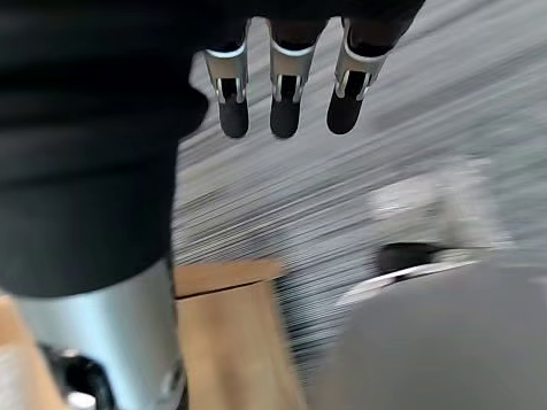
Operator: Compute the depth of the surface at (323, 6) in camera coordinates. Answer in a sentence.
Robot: The surface at (323, 6) lies at roughly 7.4 cm from the camera.
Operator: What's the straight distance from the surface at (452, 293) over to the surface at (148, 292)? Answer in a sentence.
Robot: distance from the surface at (452, 293) to the surface at (148, 292) is roughly 20.6 cm
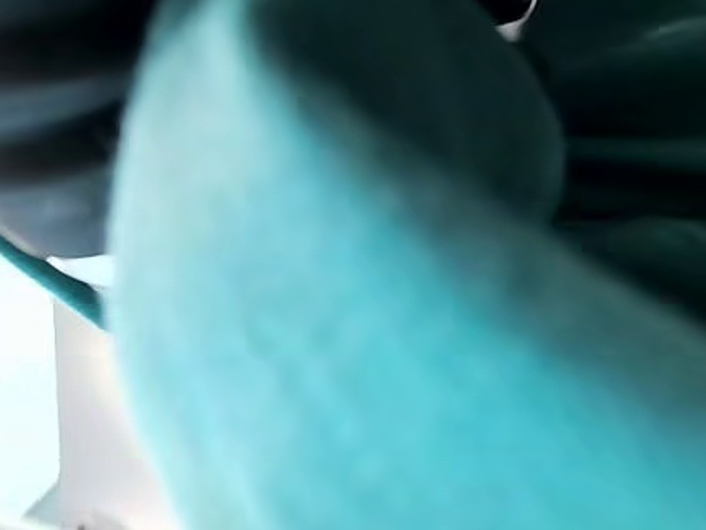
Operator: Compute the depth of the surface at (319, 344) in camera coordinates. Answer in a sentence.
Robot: The surface at (319, 344) lies at roughly 5.3 cm from the camera.
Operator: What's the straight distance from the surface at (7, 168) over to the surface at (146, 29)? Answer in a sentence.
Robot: distance from the surface at (7, 168) to the surface at (146, 29) is roughly 3.1 cm
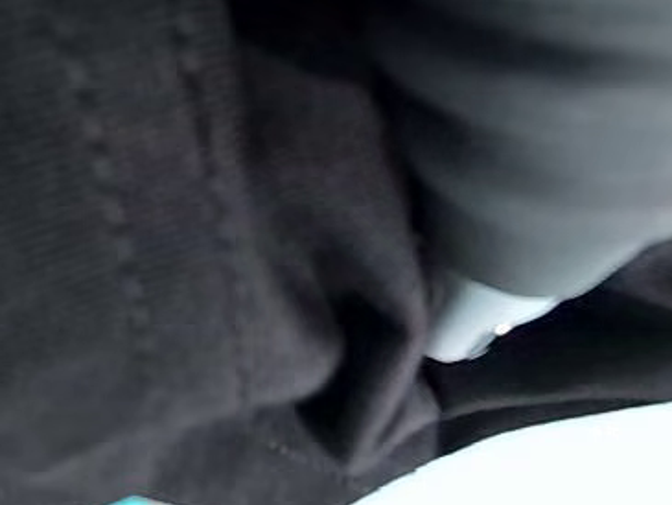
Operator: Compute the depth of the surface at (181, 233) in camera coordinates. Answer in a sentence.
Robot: The surface at (181, 233) lies at roughly 6.2 cm from the camera.
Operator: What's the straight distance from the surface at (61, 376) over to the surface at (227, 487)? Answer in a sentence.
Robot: distance from the surface at (61, 376) to the surface at (227, 487) is roughly 5.2 cm
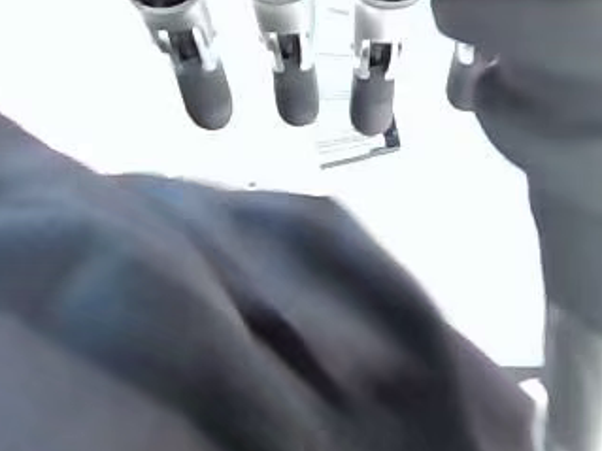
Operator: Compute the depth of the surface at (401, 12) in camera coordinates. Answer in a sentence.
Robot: The surface at (401, 12) lies at roughly 14.7 cm from the camera.
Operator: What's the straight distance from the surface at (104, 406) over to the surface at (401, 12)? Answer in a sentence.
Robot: distance from the surface at (104, 406) to the surface at (401, 12) is roughly 11.7 cm
